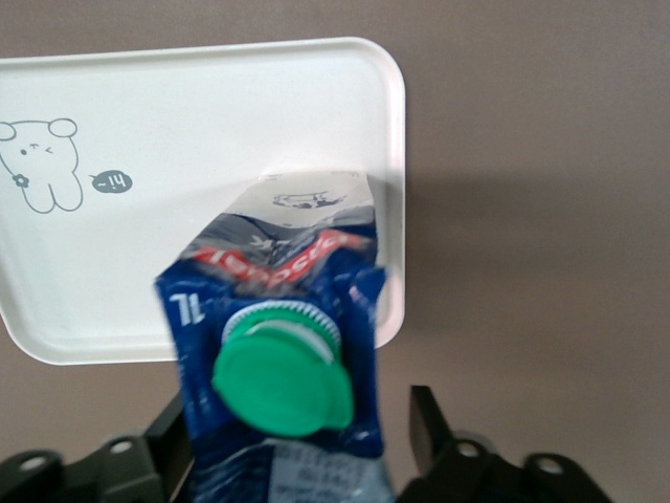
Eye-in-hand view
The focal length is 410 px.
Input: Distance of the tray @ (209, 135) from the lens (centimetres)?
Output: 27.4 centimetres
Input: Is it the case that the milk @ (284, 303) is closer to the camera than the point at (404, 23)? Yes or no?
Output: yes
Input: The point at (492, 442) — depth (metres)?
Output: 0.365 metres
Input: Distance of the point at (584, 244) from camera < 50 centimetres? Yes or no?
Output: yes
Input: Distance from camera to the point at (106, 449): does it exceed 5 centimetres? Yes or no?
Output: yes
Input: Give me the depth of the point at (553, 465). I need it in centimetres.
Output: 9.9 centimetres
